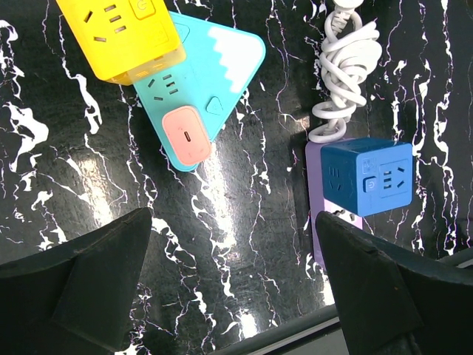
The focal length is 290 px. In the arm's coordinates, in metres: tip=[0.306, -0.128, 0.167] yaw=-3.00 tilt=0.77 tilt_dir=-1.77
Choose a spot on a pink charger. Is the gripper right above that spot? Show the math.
Pink charger: pixel (187, 135)
Where the gripper would land: (188, 177)
Error right in the picture ≈ -0.011 m
Error up in the picture ≈ 0.042 m
Picture right, in the arm's axes = (cos(yaw), sin(yaw)) = (cos(-3.00), sin(-3.00)) = (-0.990, -0.141)
Picture up, in the arm's axes = (-sin(yaw), cos(yaw)) = (0.141, -0.990)
Move = error right * picture right + error up * picture up = -0.011 * (-0.990, -0.141) + 0.042 * (0.141, -0.990) = (0.017, -0.040) m
New position = tip + move = (0.306, -0.128) + (0.017, -0.040) = (0.323, -0.168) m
Distance to move = sqrt(0.017^2 + (-0.040)^2) = 0.043 m
Lined up (within 0.02 m)? 0.043 >= 0.02, so no
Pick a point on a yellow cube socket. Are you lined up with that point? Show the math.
Yellow cube socket: pixel (122, 33)
Where the gripper would land: (188, 177)
Error right in the picture ≈ -0.053 m
Error up in the picture ≈ 0.104 m
Picture right, in the arm's axes = (cos(yaw), sin(yaw)) = (cos(-3.00), sin(-3.00)) = (-0.990, -0.141)
Picture up, in the arm's axes = (-sin(yaw), cos(yaw)) = (0.141, -0.990)
Move = error right * picture right + error up * picture up = -0.053 * (-0.990, -0.141) + 0.104 * (0.141, -0.990) = (0.067, -0.095) m
New position = tip + move = (0.306, -0.128) + (0.067, -0.095) = (0.373, -0.223) m
Distance to move = sqrt(0.067^2 + (-0.095)^2) = 0.116 m
Lined up (within 0.02 m)? 0.116 >= 0.02, so no
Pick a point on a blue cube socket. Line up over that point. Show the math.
Blue cube socket: pixel (368, 177)
Where the gripper would land: (188, 177)
Error right in the picture ≈ 0.142 m
Error up in the picture ≈ 0.008 m
Picture right, in the arm's axes = (cos(yaw), sin(yaw)) = (cos(-3.00), sin(-3.00)) = (-0.990, -0.141)
Picture up, in the arm's axes = (-sin(yaw), cos(yaw)) = (0.141, -0.990)
Move = error right * picture right + error up * picture up = 0.142 * (-0.990, -0.141) + 0.008 * (0.141, -0.990) = (-0.139, -0.028) m
New position = tip + move = (0.306, -0.128) + (-0.139, -0.028) = (0.167, -0.156) m
Distance to move = sqrt((-0.139)^2 + (-0.028)^2) = 0.142 m
Lined up before the move (within 0.02 m)? 0.142 >= 0.02, so no
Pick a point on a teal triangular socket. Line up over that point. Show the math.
Teal triangular socket: pixel (203, 73)
Where the gripper would land: (188, 177)
Error right in the picture ≈ 0.007 m
Error up in the picture ≈ 0.094 m
Picture right, in the arm's axes = (cos(yaw), sin(yaw)) = (cos(-3.00), sin(-3.00)) = (-0.990, -0.141)
Picture up, in the arm's axes = (-sin(yaw), cos(yaw)) = (0.141, -0.990)
Move = error right * picture right + error up * picture up = 0.007 * (-0.990, -0.141) + 0.094 * (0.141, -0.990) = (0.006, -0.094) m
New position = tip + move = (0.306, -0.128) + (0.006, -0.094) = (0.312, -0.222) m
Distance to move = sqrt(0.006^2 + (-0.094)^2) = 0.094 m
Lined up before the move (within 0.02 m)? 0.094 >= 0.02, so no
